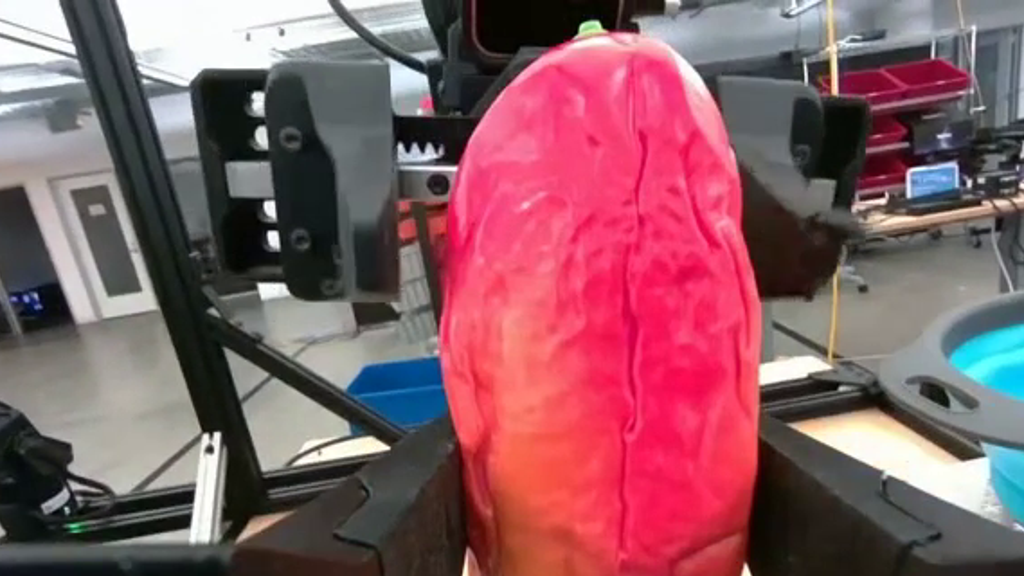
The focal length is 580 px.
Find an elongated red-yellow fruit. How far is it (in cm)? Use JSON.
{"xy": [600, 321], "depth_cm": 7.7}
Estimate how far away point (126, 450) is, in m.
2.998
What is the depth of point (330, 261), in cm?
15.0
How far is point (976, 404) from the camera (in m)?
0.208
